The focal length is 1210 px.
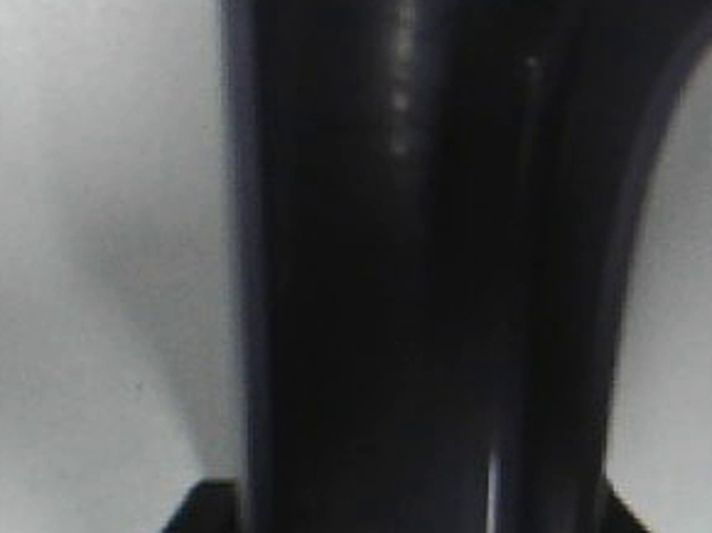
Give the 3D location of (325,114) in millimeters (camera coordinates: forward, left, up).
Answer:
(104, 3, 13)

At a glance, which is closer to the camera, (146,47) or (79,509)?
(146,47)

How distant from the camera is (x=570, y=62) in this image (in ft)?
0.342

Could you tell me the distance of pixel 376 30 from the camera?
0.102 m

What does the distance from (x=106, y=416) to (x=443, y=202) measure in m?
0.048

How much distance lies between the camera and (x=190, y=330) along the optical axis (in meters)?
0.129

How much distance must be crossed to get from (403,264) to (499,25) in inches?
0.89

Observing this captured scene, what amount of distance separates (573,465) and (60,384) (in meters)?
0.055

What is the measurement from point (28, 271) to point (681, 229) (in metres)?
0.069

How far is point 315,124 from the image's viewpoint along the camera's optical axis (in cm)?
10.5

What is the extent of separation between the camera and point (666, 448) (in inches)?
5.52

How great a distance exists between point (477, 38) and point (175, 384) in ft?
0.173

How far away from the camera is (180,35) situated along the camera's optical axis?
116 mm

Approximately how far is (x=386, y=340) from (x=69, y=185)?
3.6cm

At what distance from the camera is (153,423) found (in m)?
0.133

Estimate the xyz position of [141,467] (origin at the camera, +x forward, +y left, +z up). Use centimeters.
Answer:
(13.5, 2.4, -2.2)

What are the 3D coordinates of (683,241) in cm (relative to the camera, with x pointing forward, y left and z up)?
(13.0, -3.5, 0.3)

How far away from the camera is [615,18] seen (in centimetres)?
10.3

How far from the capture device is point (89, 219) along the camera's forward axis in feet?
0.404
